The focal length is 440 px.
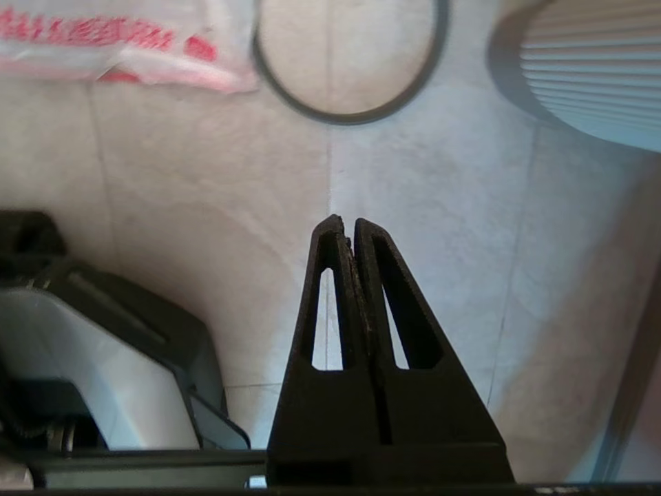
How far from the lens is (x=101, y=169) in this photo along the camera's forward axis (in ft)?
1.916

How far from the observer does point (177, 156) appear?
59.2cm

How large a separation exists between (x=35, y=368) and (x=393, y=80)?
537 mm

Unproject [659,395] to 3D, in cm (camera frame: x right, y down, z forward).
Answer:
(55.9, 25.1, 75.9)

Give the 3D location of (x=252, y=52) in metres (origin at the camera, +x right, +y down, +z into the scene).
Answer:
(-0.100, -0.247, 0.551)

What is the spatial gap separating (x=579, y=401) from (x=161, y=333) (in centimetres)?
78.3

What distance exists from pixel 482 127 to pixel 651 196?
13.09 inches

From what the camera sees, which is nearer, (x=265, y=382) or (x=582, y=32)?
(x=582, y=32)

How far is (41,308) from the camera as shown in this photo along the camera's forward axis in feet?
1.270

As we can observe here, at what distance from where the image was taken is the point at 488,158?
66.4 centimetres

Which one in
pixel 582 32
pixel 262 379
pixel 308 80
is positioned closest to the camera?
pixel 582 32

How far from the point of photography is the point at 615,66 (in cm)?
39.0

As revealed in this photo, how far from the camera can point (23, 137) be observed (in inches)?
21.77

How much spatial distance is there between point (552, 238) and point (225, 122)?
544mm

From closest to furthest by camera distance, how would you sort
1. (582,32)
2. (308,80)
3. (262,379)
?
1. (582,32)
2. (308,80)
3. (262,379)

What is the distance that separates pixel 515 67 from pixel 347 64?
20.8 cm

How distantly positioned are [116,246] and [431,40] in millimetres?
523

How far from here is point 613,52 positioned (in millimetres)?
387

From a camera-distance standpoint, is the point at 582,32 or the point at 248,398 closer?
the point at 582,32

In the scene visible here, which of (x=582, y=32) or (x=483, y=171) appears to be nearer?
(x=582, y=32)

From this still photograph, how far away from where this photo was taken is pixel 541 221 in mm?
716

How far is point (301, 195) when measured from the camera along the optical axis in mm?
639

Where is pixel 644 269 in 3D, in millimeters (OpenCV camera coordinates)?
(547, 38, 779)
